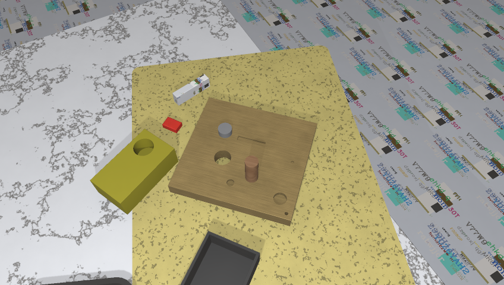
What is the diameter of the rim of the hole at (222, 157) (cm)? 3
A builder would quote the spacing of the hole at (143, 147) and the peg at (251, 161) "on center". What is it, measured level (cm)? 19
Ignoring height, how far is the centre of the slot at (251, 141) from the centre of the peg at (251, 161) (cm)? 7
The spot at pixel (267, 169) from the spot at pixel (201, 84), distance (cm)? 23
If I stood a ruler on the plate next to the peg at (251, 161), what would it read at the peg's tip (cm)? 5
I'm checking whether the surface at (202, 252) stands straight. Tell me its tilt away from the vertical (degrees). 3
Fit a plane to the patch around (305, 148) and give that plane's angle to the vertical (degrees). 90
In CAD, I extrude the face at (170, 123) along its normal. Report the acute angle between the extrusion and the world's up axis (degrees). 1
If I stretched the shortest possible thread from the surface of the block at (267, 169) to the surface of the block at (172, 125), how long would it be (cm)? 3
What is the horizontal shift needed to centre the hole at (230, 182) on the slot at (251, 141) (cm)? 9
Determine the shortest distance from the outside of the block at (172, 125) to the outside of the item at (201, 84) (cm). 4
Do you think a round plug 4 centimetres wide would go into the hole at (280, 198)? No.
